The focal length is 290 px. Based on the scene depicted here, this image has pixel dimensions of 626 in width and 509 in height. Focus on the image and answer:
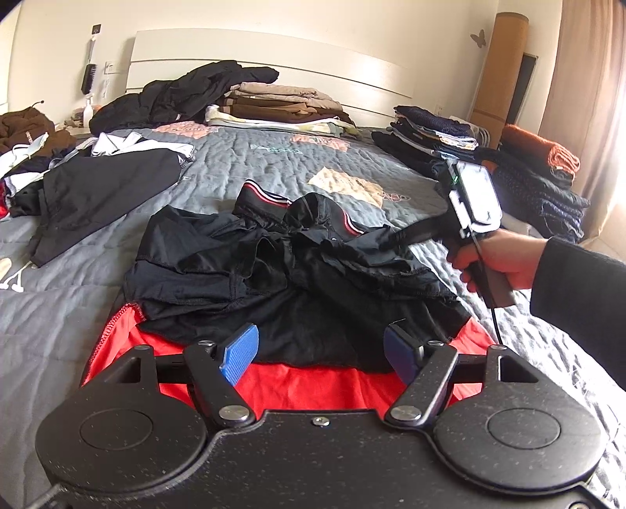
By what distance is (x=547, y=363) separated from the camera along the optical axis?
0.31 metres

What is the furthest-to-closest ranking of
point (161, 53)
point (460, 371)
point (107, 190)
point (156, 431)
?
point (161, 53) → point (107, 190) → point (460, 371) → point (156, 431)

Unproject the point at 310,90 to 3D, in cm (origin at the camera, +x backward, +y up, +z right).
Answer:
(-118.0, 76.4, -4.6)

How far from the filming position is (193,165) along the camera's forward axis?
0.64m

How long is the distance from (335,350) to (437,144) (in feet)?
3.34

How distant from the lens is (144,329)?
237mm

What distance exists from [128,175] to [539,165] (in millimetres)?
921

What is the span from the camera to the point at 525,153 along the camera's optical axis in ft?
2.00

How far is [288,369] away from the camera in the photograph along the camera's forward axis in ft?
0.85

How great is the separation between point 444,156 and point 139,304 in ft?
3.61

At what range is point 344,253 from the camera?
423 millimetres

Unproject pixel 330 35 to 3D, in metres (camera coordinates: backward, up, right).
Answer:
(-1.338, 1.293, 0.055)

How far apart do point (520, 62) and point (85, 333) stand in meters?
2.32

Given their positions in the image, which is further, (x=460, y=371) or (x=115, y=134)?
(x=115, y=134)

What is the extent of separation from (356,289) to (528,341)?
28.5cm

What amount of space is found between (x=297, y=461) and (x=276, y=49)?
1738 mm

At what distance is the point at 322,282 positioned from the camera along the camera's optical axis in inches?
14.05

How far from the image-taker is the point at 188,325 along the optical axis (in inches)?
10.07

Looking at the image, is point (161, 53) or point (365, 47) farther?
point (365, 47)

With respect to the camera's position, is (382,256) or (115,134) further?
(115,134)

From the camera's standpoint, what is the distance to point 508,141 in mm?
668

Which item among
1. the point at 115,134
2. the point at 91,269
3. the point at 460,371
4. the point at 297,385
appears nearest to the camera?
the point at 460,371

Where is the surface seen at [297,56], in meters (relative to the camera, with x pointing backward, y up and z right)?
(-1.346, 1.119, -0.128)
